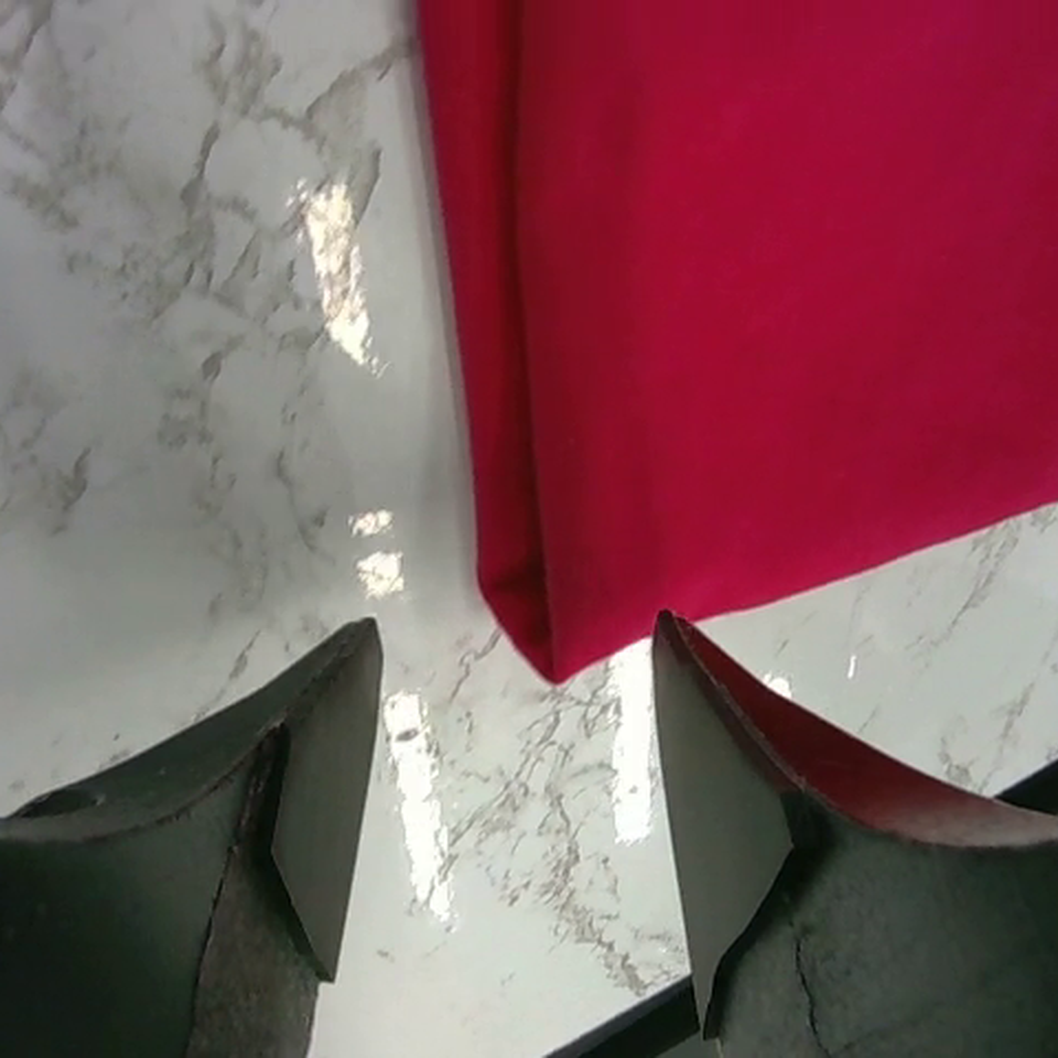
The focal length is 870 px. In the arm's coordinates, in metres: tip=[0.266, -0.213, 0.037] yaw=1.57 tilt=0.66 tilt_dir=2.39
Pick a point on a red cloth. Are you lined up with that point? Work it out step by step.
Red cloth: pixel (814, 274)
Spot straight below the gripper: (445, 574)
Offset right in the picture ≈ 0.076 m
Offset up in the picture ≈ 0.055 m
Picture right, in the arm's axes = (cos(yaw), sin(yaw)) = (cos(1.57), sin(1.57)) = (0.001, 1.000)
Picture up, in the arm's axes = (-sin(yaw), cos(yaw)) = (-1.000, 0.001)
Move = offset right × picture right + offset up × picture up = 0.076 × (0.001, 1.000) + 0.055 × (-1.000, 0.001) = (-0.055, 0.076) m
Goal = tip + move = (0.266, -0.213) + (-0.055, 0.076) = (0.211, -0.137) m
Distance to move = √((-0.055)² + 0.076²) = 0.094 m
Lined up (within 0.02 m)? 0.094 ≥ 0.02, so no
